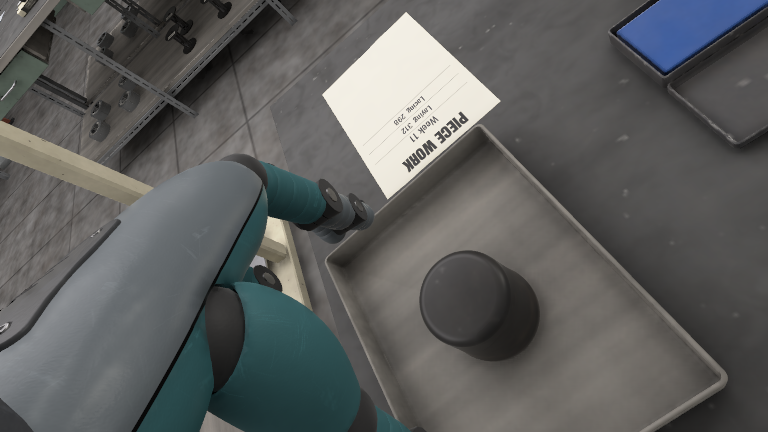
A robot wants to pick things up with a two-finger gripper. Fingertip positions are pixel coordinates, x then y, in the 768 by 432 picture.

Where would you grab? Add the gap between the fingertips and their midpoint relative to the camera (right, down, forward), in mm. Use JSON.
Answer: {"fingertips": [[449, 360], [508, 253]], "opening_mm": 90, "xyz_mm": [70, 67, 337]}

